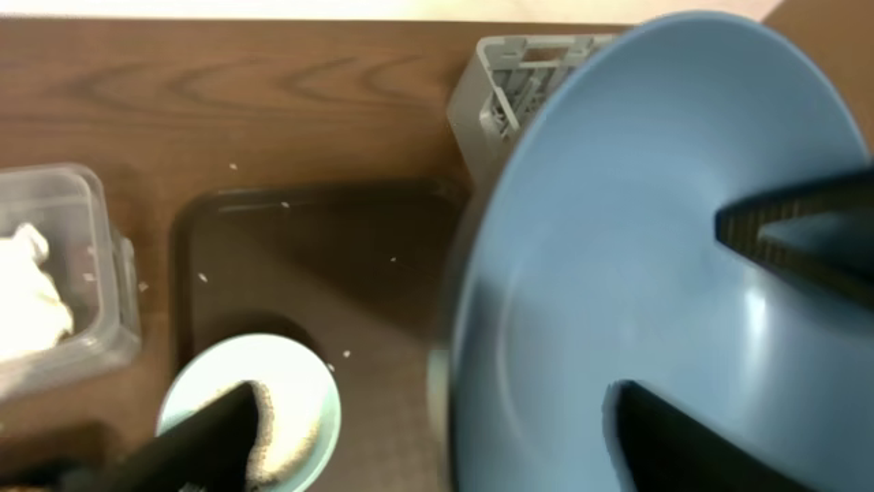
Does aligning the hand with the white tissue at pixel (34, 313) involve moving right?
no
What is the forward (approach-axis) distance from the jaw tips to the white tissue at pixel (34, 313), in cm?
19.4
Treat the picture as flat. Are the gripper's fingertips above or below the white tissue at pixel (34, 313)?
below
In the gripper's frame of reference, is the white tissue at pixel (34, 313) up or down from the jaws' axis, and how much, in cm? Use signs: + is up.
-11.2
